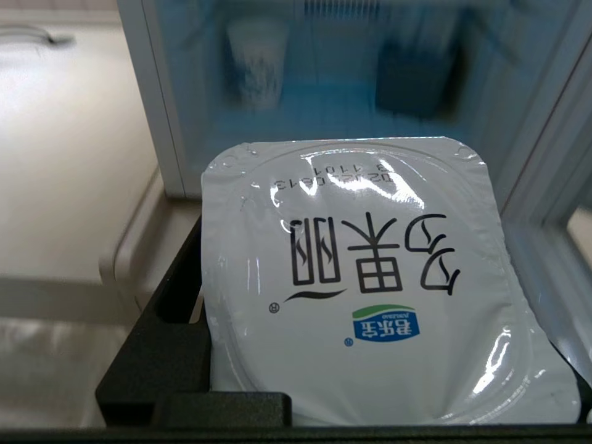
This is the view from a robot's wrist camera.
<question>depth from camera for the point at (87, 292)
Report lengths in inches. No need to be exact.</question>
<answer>About 16 inches from the camera.</answer>
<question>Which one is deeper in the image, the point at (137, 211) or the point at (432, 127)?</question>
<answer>The point at (432, 127) lies farther out.</answer>
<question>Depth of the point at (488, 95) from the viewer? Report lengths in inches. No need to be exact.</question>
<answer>Depth: 16 inches.</answer>
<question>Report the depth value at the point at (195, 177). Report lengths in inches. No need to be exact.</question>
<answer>Roughly 17 inches from the viewpoint.</answer>
